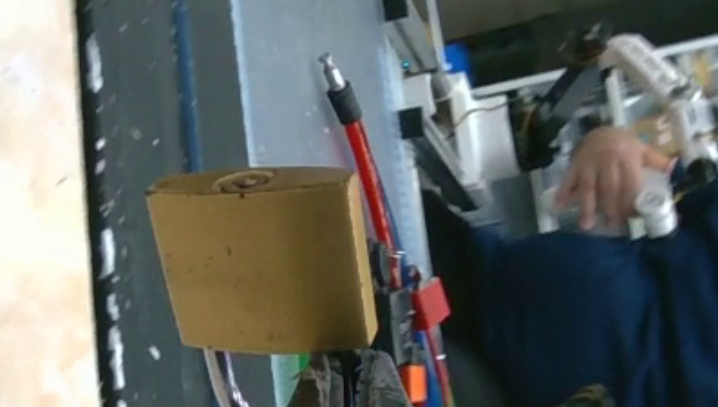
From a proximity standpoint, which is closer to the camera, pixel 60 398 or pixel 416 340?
pixel 60 398

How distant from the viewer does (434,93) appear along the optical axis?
37.21 inches

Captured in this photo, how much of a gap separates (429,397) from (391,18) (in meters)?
0.409

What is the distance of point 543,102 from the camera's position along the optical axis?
1040 millimetres

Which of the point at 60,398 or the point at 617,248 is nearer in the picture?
the point at 60,398

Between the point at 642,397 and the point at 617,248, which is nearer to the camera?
the point at 642,397

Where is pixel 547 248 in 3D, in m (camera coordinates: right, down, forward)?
(0.247, 0.061, 1.028)

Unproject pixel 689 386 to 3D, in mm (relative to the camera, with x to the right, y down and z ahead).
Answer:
(391, 216, 906)

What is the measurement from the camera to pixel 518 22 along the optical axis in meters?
3.052

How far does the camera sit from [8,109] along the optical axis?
223mm

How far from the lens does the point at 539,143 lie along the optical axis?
3.394ft

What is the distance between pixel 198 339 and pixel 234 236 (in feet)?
0.067

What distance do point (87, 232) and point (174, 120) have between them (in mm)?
84

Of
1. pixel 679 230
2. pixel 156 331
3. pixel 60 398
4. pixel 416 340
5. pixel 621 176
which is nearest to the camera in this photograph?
pixel 60 398

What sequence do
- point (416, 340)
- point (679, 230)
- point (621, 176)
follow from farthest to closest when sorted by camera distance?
point (679, 230)
point (621, 176)
point (416, 340)

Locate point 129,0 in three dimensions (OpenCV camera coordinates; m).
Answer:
(-0.088, -0.077, 0.304)

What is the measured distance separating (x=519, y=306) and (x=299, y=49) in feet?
2.025

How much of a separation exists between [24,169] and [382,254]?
13.21 inches

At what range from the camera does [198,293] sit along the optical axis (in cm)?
13.0

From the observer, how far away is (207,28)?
0.368 metres

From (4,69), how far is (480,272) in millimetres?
894

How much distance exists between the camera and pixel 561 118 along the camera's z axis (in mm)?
1040

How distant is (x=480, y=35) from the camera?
3.087 m
